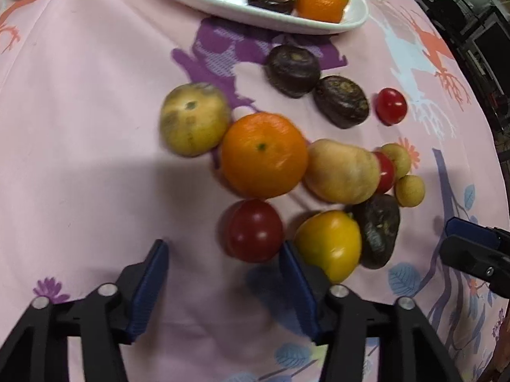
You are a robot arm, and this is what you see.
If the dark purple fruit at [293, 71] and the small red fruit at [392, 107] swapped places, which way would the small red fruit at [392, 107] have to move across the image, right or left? left
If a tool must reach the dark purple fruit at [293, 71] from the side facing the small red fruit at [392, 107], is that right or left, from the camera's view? right
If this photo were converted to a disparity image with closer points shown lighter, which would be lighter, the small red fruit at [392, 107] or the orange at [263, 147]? the orange
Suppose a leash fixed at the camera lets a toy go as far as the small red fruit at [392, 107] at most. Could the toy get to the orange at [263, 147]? yes
